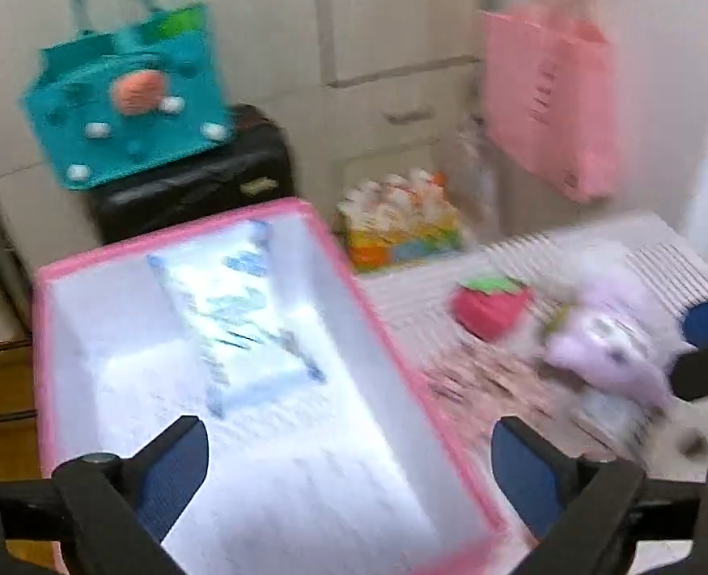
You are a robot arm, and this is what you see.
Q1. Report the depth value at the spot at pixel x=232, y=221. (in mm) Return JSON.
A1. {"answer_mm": 428}

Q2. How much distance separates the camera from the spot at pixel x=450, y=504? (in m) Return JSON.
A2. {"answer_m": 0.319}

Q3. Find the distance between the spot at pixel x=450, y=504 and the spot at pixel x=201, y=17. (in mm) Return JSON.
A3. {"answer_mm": 819}

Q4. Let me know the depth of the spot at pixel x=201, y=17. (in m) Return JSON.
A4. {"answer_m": 0.858}

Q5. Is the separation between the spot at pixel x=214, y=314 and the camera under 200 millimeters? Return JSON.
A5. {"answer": false}

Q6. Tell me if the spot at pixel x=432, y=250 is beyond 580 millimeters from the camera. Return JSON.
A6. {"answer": true}

